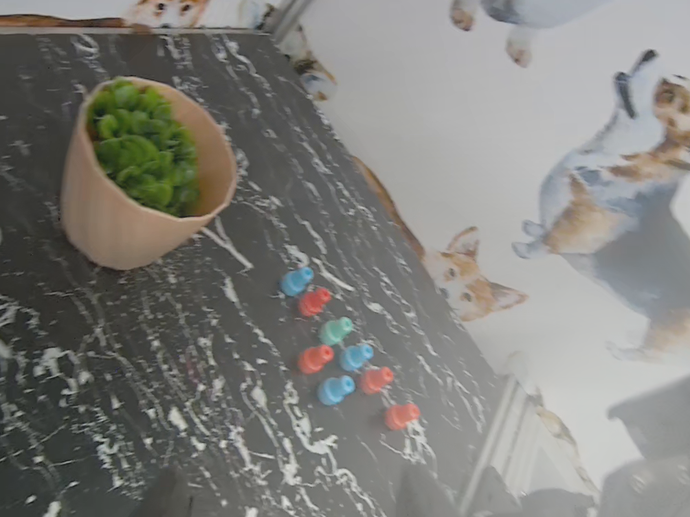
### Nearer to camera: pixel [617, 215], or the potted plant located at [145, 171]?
The potted plant located at [145, 171]

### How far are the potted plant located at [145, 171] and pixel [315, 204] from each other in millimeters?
351 mm

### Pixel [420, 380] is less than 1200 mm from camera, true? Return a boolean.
True

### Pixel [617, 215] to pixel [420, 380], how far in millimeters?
354 mm

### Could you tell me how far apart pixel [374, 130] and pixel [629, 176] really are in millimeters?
392 mm

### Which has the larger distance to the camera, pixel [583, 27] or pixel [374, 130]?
Pixel [374, 130]

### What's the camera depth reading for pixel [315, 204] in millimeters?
683 mm

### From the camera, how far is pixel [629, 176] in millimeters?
671 mm

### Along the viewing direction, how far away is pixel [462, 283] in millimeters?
851 mm

